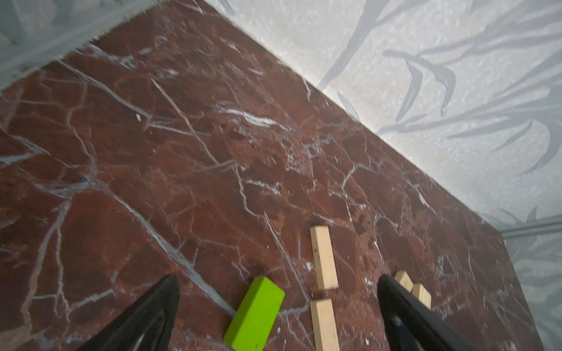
> I'd like to know the vertical offset, gripper frame, from my fingers' line to the lime-green bar near (250, 327).
117 mm down in the wrist view.
> Left of the end effector or right of it, where's the lime-green bar near (250, 327)?
Hmm, left.
> How far ahead, along the approach direction, is the lime-green bar near (250, 327) from the gripper fingers?
Still 46 mm.
